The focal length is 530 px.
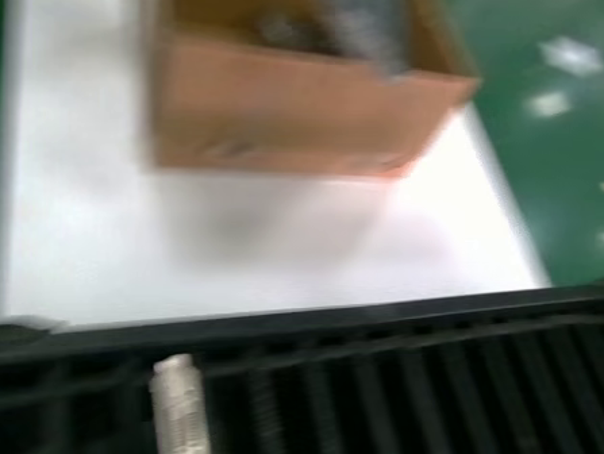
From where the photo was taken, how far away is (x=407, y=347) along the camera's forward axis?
393 millimetres

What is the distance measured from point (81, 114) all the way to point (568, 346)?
1.742ft

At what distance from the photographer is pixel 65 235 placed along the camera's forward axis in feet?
1.609

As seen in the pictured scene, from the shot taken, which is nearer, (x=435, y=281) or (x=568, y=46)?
(x=435, y=281)

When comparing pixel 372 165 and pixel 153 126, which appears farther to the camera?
pixel 372 165

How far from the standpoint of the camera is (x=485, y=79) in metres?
2.210

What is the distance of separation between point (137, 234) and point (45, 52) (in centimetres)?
24.9

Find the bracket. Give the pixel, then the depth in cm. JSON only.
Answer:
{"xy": [176, 415], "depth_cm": 31.4}

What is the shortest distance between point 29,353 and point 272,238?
0.301m

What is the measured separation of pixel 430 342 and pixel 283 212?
242 millimetres

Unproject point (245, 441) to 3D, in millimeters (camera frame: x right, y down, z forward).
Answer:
(-37, 142, 344)

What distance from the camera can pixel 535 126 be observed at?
214.8 cm

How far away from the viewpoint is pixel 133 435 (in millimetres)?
311

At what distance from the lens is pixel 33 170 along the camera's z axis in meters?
0.518

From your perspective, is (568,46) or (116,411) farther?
(568,46)

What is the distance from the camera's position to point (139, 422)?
0.314 meters

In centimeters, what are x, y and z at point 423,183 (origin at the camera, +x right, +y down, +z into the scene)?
(15.8, -5.6, 68.2)

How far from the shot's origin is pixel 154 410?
32.1cm
